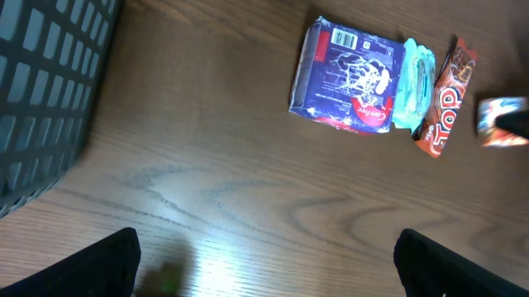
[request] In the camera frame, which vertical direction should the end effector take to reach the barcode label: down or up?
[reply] up
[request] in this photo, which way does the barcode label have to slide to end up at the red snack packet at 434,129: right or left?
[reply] right
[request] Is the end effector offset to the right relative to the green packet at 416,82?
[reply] no
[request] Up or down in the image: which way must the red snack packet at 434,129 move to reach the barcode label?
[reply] up
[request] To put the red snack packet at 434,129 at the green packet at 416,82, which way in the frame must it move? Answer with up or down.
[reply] up
